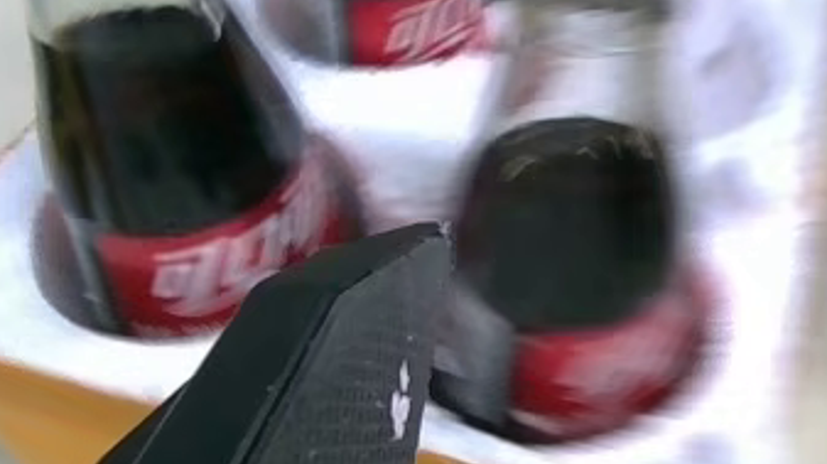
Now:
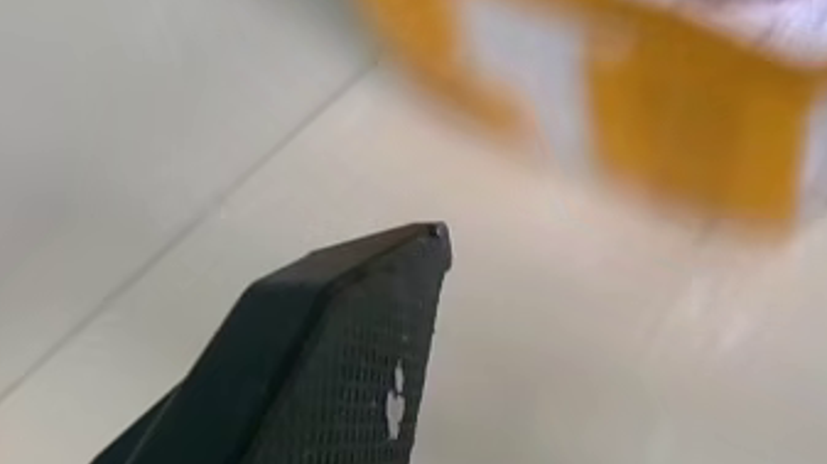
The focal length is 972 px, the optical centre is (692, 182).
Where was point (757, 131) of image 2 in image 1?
out of view
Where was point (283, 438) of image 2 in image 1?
on the gripper
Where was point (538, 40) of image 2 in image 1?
out of view
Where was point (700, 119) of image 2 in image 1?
out of view
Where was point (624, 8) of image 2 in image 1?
out of view
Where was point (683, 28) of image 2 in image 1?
out of view
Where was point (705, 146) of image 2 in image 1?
out of view
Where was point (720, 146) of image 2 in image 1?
out of view
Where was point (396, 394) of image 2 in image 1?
on the gripper
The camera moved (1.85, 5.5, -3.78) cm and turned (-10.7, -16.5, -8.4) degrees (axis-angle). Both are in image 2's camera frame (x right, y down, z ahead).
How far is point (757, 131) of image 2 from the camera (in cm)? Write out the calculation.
In image 1: out of view, so can't triangulate
Estimated depth ≈ 23.7 cm
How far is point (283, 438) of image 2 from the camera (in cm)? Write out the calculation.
In image 1: it moves with the camera, so can't triangulate
Estimated depth ≈ 6.4 cm
